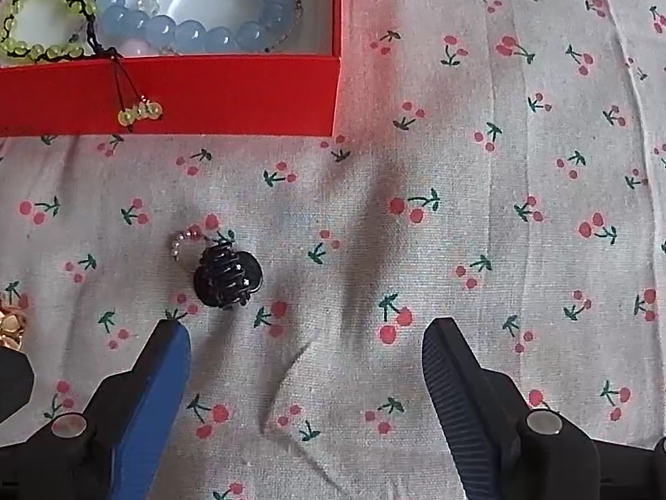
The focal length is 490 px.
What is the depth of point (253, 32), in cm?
16.4
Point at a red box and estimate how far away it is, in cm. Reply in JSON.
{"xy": [273, 93], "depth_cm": 16.3}
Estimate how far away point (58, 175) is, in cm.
19.1
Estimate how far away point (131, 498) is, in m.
0.07
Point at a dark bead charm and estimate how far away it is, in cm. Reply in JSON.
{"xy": [229, 276], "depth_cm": 16.8}
